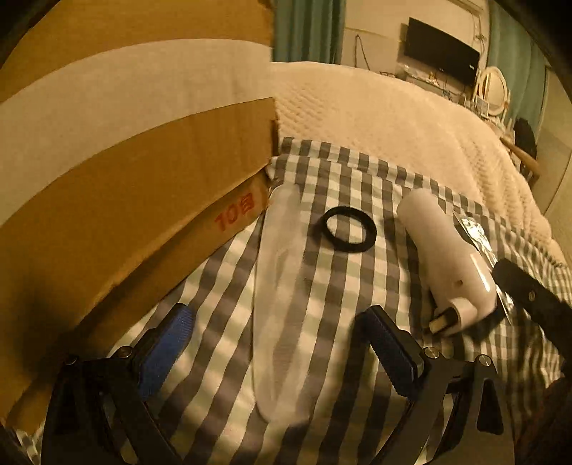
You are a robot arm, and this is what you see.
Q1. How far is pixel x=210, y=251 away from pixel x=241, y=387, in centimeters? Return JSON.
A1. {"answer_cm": 7.5}

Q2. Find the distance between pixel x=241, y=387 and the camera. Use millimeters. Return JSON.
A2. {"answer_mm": 82}

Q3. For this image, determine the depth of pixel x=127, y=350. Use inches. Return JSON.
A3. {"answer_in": 2.5}

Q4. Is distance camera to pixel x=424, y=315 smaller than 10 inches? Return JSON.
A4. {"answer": true}

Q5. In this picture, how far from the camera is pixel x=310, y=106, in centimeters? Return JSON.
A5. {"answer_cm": 22.6}

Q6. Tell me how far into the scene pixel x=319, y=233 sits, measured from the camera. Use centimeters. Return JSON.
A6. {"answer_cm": 13.8}

